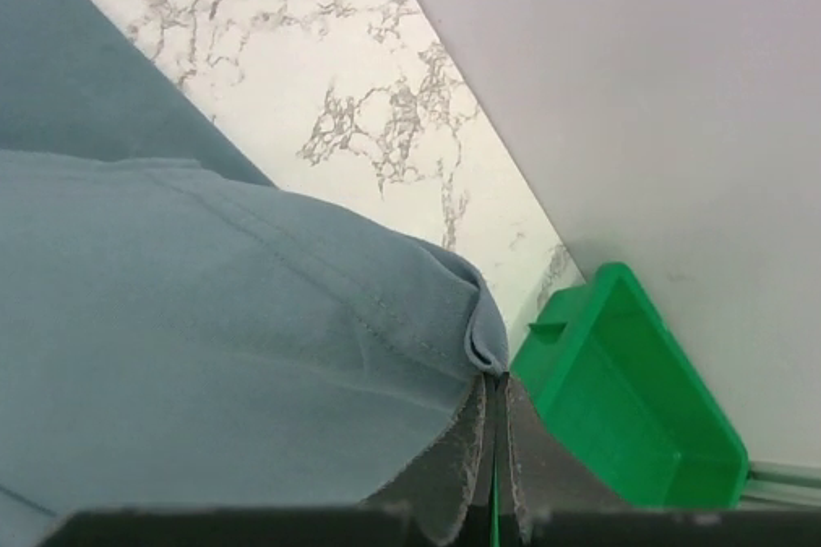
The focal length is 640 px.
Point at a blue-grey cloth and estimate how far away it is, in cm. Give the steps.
Position in the image: (73, 91)
Endpoints: (25, 150), (131, 46)
Span in the image = sqrt((131 - 25)^2 + (150 - 46)^2) = 148 px
Real span: about 6.7 cm
Distance = focal length * real span / span in the image = 640 * 6.7 / 148 = 29.0 cm
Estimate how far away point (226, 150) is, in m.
0.316
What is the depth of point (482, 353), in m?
0.159
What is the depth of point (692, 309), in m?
0.470
